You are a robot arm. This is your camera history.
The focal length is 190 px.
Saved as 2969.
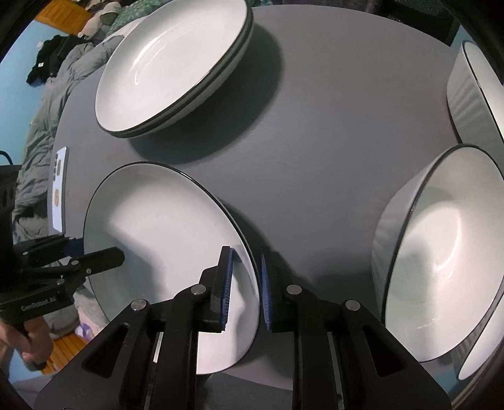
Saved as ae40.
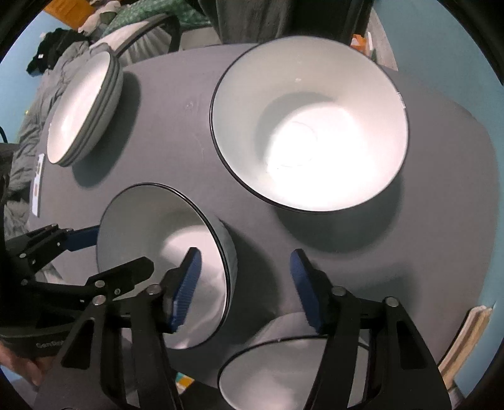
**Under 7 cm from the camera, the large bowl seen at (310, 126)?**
no

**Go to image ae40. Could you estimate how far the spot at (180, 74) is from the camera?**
It's roughly 18.7 cm from the lens.

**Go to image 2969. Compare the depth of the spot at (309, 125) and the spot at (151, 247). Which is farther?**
The spot at (151, 247) lies farther out.

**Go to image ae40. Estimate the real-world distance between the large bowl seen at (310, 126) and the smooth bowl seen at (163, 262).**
Straight line: 16.9 cm.

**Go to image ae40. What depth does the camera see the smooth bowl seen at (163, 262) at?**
About 16.1 cm from the camera.

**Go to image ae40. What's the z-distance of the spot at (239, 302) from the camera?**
16.7 cm, roughly.

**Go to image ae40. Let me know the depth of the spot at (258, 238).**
16.4 cm, roughly.

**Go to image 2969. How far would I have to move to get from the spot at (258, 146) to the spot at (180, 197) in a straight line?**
Just about 7.6 cm.

